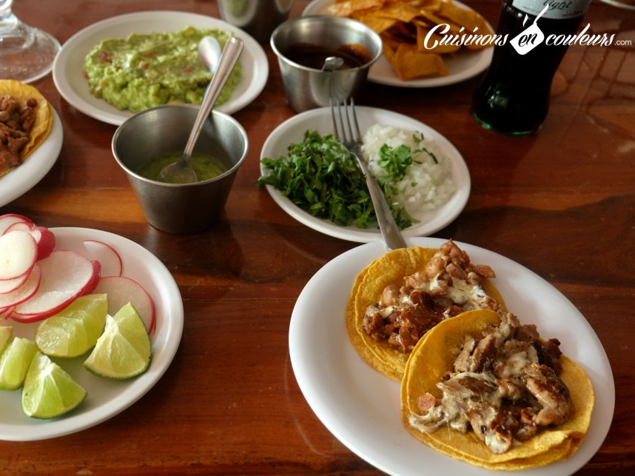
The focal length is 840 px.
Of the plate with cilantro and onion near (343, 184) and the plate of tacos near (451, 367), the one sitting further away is the plate with cilantro and onion.
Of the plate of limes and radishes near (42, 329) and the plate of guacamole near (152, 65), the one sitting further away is the plate of guacamole.
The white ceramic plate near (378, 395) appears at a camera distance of 47 centimetres.
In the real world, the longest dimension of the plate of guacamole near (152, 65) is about 18 centimetres.
